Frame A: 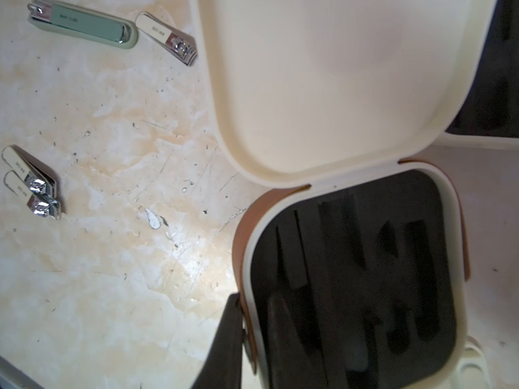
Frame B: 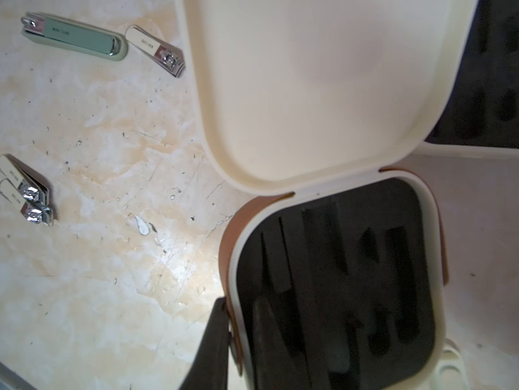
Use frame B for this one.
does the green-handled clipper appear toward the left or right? left
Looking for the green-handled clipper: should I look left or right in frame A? left
